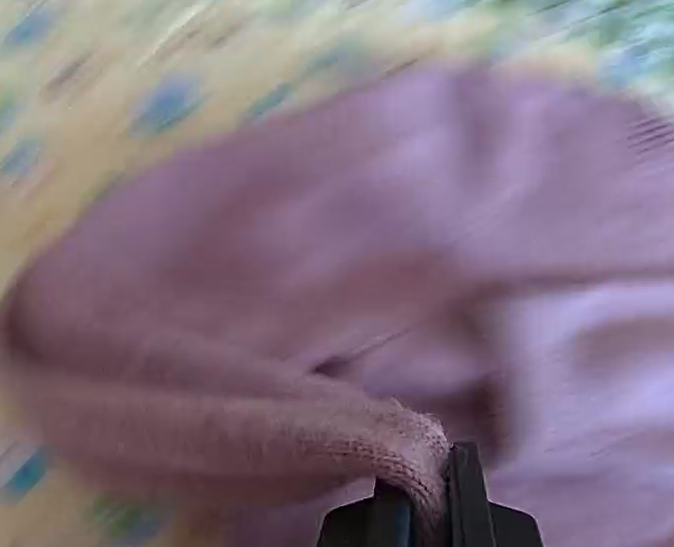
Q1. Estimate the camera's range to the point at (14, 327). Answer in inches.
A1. around 8.0in

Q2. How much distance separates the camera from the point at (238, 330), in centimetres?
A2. around 23.1cm

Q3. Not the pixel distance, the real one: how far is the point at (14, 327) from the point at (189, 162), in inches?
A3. around 4.5in

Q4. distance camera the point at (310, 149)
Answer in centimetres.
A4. around 28.6cm

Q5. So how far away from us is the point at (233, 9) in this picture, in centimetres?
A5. around 35.2cm

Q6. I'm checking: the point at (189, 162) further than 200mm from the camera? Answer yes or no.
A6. yes

